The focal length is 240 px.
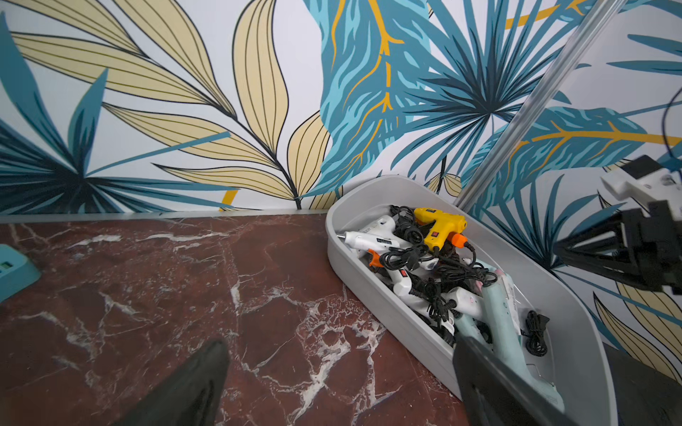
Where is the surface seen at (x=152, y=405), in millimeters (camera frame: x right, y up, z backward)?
(-49, -47, -62)

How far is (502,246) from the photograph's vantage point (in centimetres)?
52.0

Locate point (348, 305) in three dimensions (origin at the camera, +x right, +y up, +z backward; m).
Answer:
(0.014, -0.148, -0.404)

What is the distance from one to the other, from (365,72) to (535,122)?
0.487 metres

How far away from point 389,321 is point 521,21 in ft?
1.900

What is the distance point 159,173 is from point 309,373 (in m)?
0.380

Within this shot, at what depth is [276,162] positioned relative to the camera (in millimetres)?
467

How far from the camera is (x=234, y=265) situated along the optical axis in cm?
39.3

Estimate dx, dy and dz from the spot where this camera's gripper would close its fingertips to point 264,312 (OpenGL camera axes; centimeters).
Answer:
(-11.3, -8.9, -25.9)

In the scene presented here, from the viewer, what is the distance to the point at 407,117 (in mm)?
511

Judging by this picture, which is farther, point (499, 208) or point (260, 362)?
point (499, 208)

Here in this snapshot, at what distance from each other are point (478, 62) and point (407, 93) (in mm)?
162

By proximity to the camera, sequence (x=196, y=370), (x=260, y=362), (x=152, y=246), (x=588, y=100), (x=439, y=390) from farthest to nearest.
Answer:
(x=588, y=100) > (x=152, y=246) > (x=439, y=390) > (x=260, y=362) > (x=196, y=370)

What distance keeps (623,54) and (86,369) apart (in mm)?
967

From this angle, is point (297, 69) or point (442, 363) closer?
point (442, 363)

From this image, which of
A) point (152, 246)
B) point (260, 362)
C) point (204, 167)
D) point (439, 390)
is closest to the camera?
point (260, 362)

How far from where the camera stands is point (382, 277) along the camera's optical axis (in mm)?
399

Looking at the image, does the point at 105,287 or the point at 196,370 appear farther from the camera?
the point at 105,287

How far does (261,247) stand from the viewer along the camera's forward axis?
435 millimetres

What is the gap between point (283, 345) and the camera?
330 mm

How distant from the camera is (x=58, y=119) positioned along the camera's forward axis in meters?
0.314

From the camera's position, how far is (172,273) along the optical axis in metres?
0.353

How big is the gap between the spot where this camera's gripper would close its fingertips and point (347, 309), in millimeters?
318

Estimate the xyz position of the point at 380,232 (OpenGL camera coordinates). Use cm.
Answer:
(7.8, -3.8, -46.4)

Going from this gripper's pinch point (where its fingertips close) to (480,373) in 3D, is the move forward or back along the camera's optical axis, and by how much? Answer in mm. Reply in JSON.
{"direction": "back", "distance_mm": 18}

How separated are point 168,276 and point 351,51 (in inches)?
16.92

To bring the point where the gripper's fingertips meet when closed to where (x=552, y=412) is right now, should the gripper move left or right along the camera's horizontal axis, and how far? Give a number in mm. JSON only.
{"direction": "right", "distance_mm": 53}
